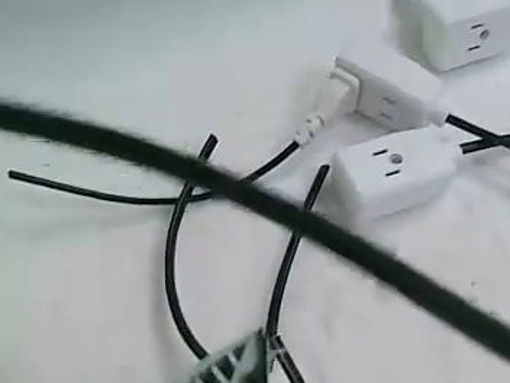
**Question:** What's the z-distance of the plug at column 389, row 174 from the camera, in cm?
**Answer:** 28.0 cm

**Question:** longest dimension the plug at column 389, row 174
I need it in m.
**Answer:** 0.059 m

